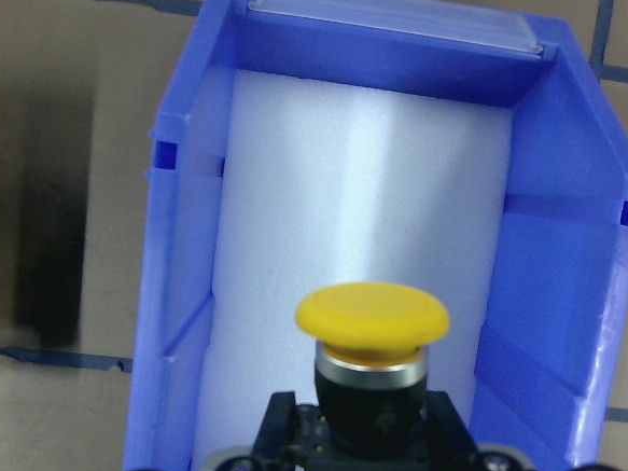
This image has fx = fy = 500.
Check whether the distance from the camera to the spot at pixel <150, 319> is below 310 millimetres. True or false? True
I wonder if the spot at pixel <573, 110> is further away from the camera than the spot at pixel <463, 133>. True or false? False
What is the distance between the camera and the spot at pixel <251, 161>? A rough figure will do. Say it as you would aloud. Three hundred two millimetres
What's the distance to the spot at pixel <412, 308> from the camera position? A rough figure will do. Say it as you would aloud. One hundred thirty-six millimetres
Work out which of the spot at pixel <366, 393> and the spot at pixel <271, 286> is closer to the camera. The spot at pixel <366, 393>
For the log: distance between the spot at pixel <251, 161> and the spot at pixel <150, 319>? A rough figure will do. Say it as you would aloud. One hundred thirty-three millimetres
